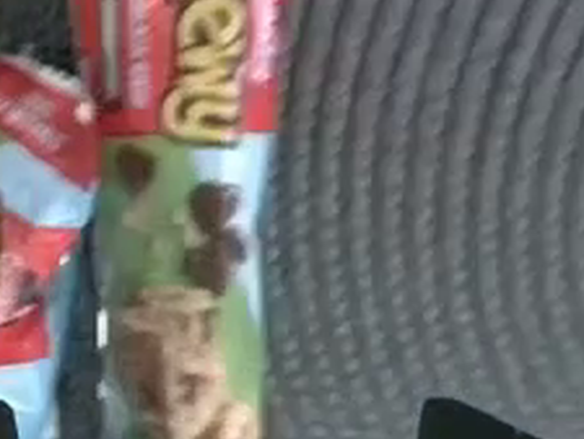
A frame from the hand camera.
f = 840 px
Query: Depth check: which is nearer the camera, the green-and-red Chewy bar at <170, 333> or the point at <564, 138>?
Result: The nearer one is the green-and-red Chewy bar at <170, 333>.
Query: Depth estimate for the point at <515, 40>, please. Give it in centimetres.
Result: About 15.0 centimetres.
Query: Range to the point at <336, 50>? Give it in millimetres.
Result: Its depth is about 149 millimetres.
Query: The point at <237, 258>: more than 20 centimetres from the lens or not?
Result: no
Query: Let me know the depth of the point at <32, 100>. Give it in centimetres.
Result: Depth: 12.7 centimetres.
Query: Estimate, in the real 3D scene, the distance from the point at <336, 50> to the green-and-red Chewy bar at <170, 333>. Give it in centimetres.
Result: About 5.6 centimetres, straight-line.
